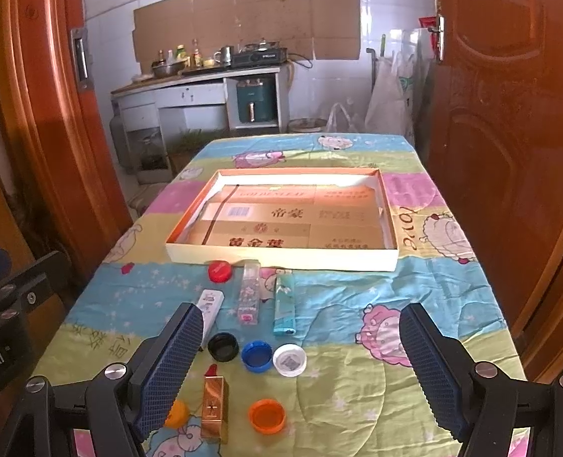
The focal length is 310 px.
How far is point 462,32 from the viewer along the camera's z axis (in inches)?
27.36

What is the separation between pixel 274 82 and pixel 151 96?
0.82m

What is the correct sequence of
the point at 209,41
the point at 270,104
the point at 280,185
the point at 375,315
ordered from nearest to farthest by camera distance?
the point at 375,315
the point at 280,185
the point at 270,104
the point at 209,41

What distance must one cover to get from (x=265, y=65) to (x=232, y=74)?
202mm

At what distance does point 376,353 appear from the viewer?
0.882ft

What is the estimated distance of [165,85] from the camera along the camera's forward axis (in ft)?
5.63

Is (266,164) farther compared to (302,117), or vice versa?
(302,117)

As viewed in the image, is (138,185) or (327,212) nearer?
(327,212)

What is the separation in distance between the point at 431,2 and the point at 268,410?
247.0 cm

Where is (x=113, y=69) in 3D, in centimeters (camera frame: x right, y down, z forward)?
(-150.7, -137.7, 218.2)

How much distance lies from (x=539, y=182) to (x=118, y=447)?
0.72 meters

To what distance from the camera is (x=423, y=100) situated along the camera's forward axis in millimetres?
1538

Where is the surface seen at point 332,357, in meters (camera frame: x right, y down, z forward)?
(0.047, 0.121, 0.270)

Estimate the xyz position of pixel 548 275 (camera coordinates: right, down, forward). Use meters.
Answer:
(0.557, 0.103, 0.467)

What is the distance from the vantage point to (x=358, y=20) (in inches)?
70.05

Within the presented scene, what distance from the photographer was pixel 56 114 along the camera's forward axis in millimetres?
319

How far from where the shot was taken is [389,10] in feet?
5.55

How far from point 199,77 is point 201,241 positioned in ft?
5.21

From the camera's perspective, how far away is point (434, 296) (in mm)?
316

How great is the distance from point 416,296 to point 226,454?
10.03 inches

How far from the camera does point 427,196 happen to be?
0.49m

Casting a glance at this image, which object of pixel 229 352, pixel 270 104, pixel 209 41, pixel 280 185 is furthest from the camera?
pixel 209 41

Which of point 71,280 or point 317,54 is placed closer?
point 71,280
